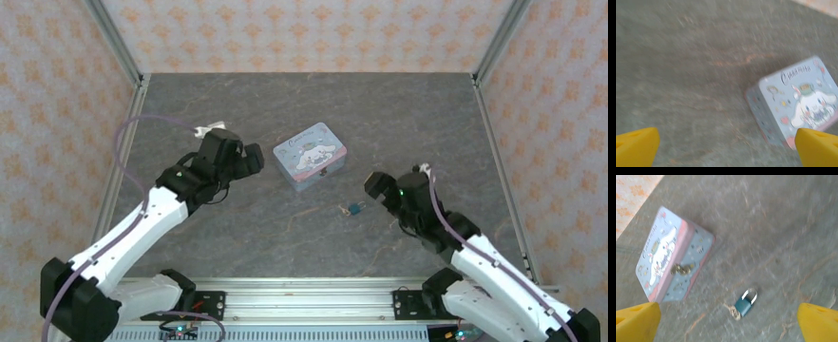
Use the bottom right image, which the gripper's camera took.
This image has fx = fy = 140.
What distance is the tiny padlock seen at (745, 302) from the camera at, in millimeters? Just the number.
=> 216
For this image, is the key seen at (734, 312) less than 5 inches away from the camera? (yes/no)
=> No
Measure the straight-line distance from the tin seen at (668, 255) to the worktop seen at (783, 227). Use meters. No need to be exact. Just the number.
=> 0.21
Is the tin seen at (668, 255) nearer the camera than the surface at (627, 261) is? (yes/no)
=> Yes
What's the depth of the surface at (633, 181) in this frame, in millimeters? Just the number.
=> 510
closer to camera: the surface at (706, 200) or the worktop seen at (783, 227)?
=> worktop seen at (783, 227)
